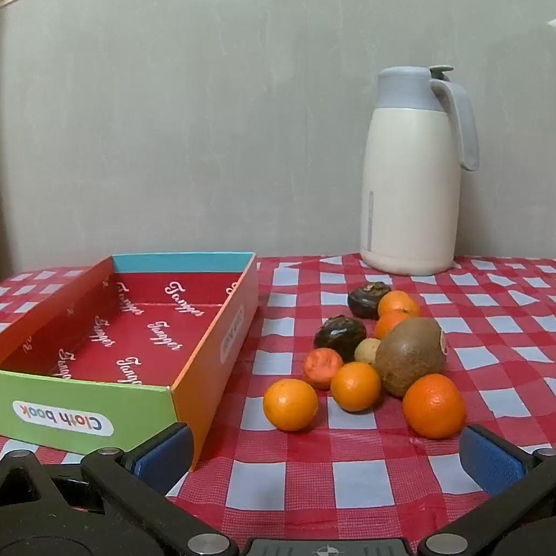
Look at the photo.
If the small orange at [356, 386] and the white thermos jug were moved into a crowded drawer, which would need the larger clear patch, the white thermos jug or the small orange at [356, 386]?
the white thermos jug
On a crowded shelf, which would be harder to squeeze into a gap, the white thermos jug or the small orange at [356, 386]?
the white thermos jug
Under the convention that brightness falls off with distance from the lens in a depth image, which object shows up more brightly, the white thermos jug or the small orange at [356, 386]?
the small orange
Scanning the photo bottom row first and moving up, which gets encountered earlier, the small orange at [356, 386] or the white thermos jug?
the small orange
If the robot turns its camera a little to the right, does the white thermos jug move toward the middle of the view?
yes
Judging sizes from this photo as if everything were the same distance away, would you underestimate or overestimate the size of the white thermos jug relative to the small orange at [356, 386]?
underestimate
